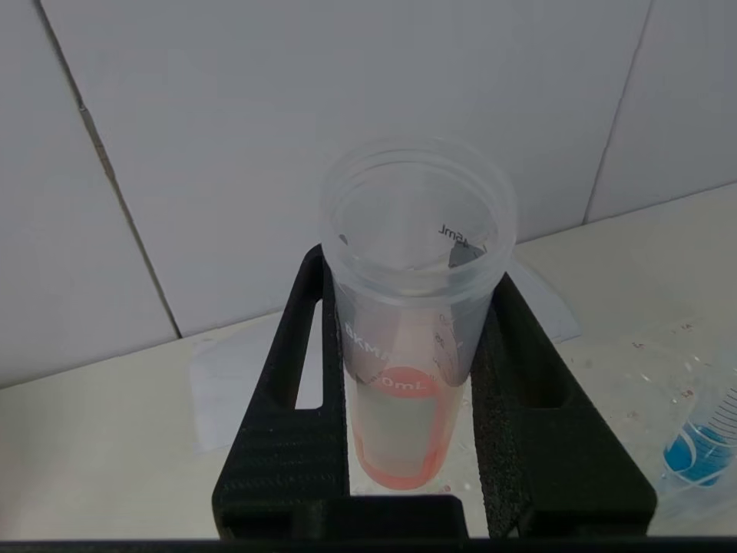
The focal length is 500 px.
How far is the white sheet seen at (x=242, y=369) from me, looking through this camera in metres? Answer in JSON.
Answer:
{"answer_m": 0.373}
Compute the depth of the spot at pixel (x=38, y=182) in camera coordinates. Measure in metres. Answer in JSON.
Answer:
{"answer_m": 0.294}
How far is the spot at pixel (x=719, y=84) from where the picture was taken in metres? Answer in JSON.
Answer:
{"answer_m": 0.448}
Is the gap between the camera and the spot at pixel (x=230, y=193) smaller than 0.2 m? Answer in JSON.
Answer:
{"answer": false}
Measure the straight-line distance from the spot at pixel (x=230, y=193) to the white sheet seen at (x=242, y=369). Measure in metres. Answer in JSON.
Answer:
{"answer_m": 0.131}
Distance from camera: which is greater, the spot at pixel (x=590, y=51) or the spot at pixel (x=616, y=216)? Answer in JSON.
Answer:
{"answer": "spot at pixel (x=616, y=216)"}
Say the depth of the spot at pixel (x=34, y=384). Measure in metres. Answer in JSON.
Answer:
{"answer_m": 0.378}
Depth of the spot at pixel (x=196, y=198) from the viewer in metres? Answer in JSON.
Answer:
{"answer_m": 0.339}
